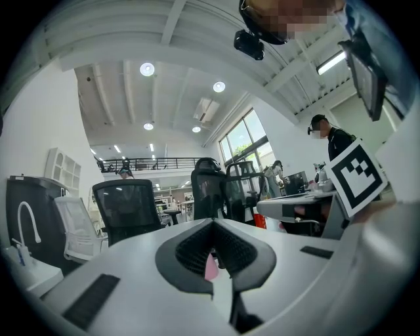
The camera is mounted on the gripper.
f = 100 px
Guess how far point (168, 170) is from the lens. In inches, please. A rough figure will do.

189 in

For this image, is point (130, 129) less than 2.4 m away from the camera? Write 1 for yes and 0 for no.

0

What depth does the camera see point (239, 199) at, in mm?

1063 mm

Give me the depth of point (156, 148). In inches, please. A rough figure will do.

200 in

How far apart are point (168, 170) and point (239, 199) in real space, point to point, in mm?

4482 mm

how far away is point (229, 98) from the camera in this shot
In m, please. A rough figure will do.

4.01 m

